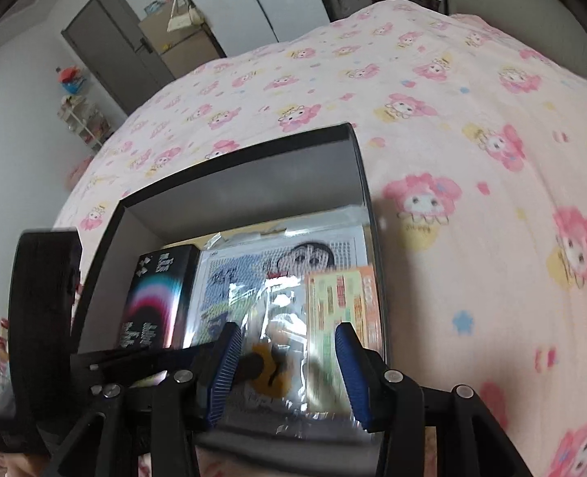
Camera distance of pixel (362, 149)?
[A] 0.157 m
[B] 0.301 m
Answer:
B
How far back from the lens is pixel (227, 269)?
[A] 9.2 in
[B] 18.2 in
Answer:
A
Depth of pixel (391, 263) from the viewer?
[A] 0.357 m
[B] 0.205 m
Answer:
B
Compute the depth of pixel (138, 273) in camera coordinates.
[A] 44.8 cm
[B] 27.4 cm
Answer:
B
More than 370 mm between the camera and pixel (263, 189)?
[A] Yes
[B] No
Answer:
B
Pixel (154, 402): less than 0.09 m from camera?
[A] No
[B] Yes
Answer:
B
